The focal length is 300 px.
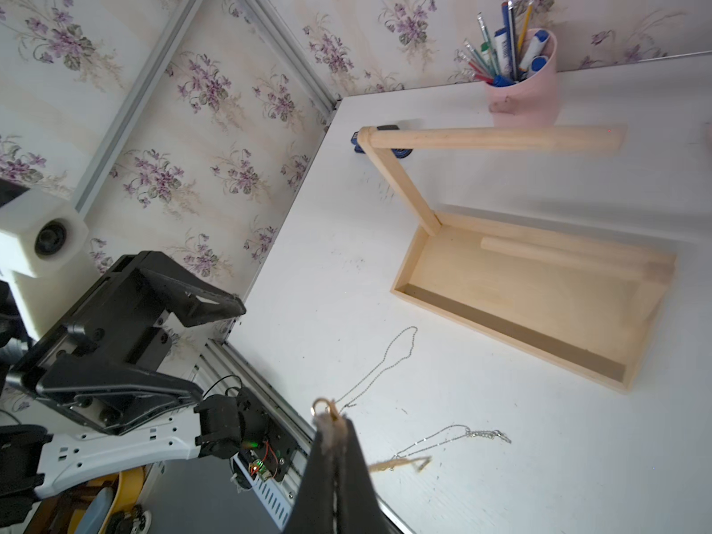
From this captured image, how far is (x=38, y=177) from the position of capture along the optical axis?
0.481 metres

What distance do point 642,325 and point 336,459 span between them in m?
0.411

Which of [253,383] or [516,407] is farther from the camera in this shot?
[253,383]

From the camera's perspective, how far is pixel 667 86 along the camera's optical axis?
1.462ft

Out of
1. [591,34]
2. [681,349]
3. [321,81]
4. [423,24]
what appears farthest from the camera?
[321,81]

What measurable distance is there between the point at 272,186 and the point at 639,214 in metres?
0.747

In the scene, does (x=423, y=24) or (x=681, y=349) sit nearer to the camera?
(x=681, y=349)

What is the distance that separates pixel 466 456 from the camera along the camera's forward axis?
412 mm

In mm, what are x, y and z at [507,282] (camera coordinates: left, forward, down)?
(-218, 459, 21)

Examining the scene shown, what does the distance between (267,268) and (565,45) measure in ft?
2.322

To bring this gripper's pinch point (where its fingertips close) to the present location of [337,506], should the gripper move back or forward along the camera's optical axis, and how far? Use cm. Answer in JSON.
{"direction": "back", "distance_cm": 2.7}

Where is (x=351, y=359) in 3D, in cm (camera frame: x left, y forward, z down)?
(1.1, 54.7, 15.7)

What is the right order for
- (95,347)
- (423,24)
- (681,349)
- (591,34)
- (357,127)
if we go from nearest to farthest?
1. (95,347)
2. (681,349)
3. (591,34)
4. (423,24)
5. (357,127)

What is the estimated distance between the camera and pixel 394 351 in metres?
0.511

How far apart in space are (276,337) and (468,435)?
1.354 ft

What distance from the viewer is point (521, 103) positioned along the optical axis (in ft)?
1.506

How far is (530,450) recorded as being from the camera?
1.254 ft

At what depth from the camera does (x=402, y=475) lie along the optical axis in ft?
1.449

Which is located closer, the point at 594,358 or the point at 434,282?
the point at 594,358

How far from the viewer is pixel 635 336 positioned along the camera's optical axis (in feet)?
1.176

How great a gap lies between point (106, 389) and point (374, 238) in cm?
50.2

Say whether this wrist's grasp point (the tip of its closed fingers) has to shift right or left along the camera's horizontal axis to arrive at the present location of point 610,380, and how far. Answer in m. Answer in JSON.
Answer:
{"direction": "right", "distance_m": 0.285}

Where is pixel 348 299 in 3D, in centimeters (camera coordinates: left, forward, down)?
(1.7, 59.6, 6.0)

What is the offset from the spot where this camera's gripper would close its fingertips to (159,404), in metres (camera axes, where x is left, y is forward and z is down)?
(0.114, 0.080, 0.029)

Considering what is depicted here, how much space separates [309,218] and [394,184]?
1.199 ft

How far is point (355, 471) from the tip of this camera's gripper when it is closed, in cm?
2.4

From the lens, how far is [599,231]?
1.399ft
